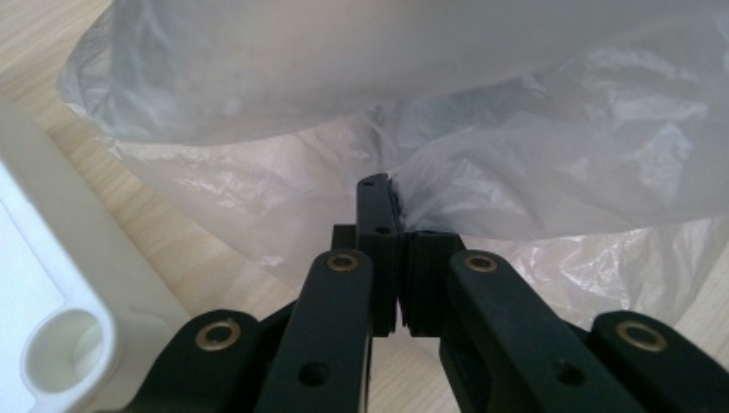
> What's the camera depth reading for the point at (403, 93)? Measure in cm. No need to be exact. Return JSON.
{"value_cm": 17}
> Quick one: depth of the point at (597, 281)? Measure in cm. No need to be exact. Return JSON.
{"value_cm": 13}
> How far is the point at (167, 198) away from the point at (597, 281)? Measure in cm. No need to be exact. Return JSON.
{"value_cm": 18}
> Give me the depth of the point at (66, 389). Measure in cm. No need to be exact. Return JSON.
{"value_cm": 7}
> I want to know how far the point at (317, 279) is from the point at (406, 210). Measure in cm. No need to be exact. Return JSON.
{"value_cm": 4}
> Guess how far the point at (167, 198) is from the lens. Measure in cm. No need to be exact. Return JSON.
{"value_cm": 18}
